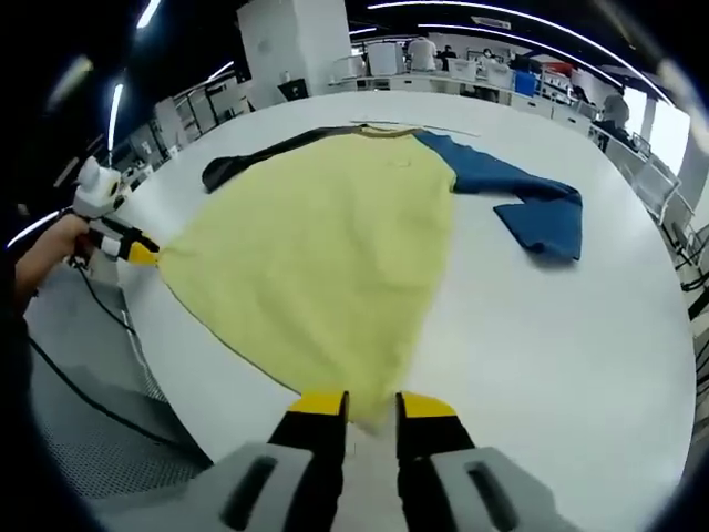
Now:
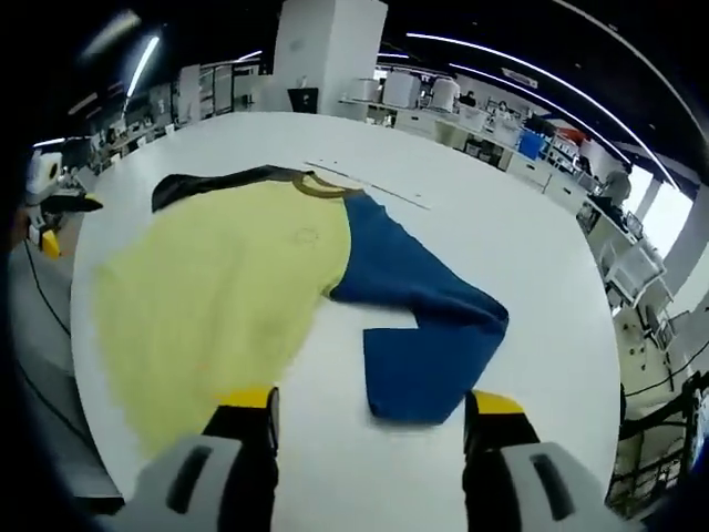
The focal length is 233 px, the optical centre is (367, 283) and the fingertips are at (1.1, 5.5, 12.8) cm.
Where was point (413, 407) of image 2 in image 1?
[558, 244]
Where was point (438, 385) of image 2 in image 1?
[562, 231]
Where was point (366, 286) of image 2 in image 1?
[476, 182]
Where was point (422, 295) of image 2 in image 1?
[522, 181]
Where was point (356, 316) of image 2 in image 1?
[481, 201]
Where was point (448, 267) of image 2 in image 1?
[520, 168]
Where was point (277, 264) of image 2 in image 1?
[391, 180]
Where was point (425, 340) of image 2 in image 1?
[536, 208]
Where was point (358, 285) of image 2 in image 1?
[470, 182]
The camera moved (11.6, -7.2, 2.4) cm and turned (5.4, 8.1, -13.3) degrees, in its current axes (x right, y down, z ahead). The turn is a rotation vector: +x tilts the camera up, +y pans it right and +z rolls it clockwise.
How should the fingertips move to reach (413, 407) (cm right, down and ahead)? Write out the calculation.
In image 1: (558, 244)
Lens distortion: too large to triangulate
Depth by eye ~ 15.7 cm
Right of the camera ~ 3.5 cm
Down from the camera ~ 9.4 cm
From the fingertips = (right, down, depth) - fingertips = (3.5, 9.4, 15.7) - (1.1, 5.5, 12.8) = (2.4, 3.9, 2.9) cm
Between the fingers? no
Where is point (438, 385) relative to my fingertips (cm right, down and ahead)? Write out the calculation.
In image 1: (562, 231)
Lens distortion: too large to triangulate
Depth by eye ~ 17.4 cm
Right of the camera ~ 5.9 cm
Down from the camera ~ 8.4 cm
From the fingertips = (right, down, depth) - fingertips = (5.9, 8.4, 17.4) - (1.1, 5.5, 12.8) = (4.8, 2.9, 4.6) cm
Between the fingers? no
